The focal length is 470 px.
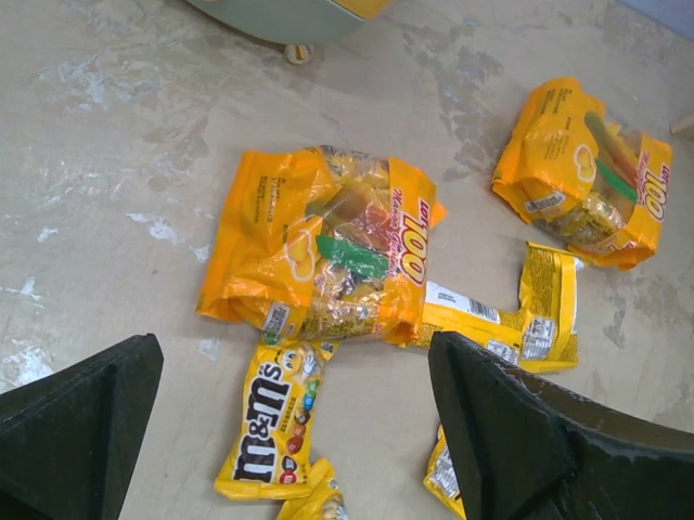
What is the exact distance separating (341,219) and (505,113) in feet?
0.945

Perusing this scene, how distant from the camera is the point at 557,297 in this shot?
0.423 meters

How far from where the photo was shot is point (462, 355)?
0.402 feet

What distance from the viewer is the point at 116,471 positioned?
11.1 centimetres

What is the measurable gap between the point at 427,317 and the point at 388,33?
283 mm

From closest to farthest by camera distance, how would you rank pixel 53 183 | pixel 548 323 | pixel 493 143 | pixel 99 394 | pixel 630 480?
pixel 630 480 < pixel 99 394 < pixel 53 183 < pixel 548 323 < pixel 493 143

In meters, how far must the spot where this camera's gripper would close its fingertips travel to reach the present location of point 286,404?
0.190

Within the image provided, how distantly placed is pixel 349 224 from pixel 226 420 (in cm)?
16.2

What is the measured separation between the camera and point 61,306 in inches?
11.53

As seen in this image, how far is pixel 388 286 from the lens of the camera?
317mm

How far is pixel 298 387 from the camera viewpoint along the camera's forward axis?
1.060ft

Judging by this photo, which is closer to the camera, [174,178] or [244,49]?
[174,178]

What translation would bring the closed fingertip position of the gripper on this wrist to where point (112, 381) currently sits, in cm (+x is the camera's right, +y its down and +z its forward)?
(-4.1, 0.3, -3.8)

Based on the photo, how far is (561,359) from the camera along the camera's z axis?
1.428 feet

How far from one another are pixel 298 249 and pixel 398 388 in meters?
0.157

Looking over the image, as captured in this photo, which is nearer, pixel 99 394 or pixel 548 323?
pixel 99 394

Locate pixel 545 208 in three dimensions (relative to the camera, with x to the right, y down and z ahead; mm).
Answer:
(186, -48, 448)

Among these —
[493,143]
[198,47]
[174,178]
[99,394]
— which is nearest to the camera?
[99,394]

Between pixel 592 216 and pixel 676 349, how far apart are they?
0.747 ft

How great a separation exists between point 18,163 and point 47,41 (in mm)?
96

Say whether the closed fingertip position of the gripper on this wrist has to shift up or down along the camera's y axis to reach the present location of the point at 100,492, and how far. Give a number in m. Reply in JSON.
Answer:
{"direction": "down", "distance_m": 0.027}

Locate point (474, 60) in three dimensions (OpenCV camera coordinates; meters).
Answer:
(0.135, -0.213, 0.505)

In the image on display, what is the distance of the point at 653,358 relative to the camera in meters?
0.519

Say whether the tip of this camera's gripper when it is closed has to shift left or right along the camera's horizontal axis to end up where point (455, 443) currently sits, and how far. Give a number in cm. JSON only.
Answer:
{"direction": "right", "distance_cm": 4.5}

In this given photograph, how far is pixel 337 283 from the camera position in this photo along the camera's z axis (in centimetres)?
30.8

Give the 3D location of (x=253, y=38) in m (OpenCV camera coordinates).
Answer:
(-0.081, -0.190, 0.396)

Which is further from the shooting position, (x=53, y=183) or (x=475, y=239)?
(x=475, y=239)
